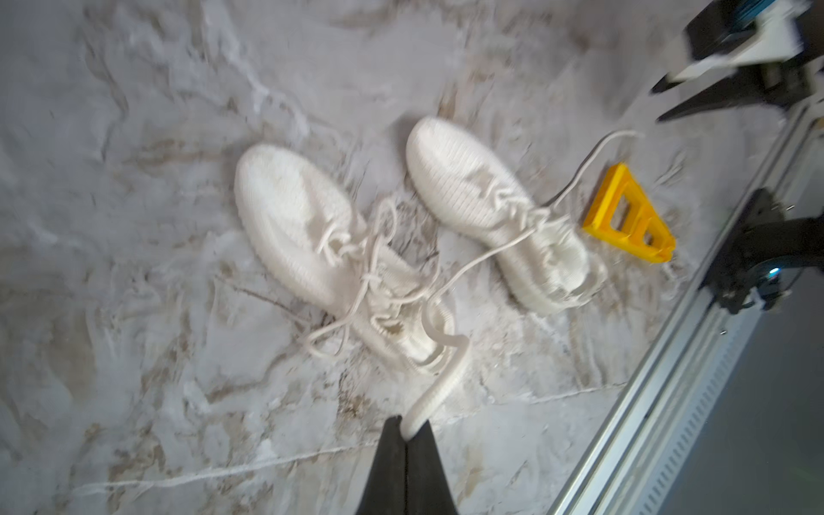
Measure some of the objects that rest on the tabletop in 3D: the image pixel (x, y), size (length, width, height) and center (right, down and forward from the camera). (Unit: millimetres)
white shoe: [541, 257], [231, 83, 72], [89, -40, 299] mm

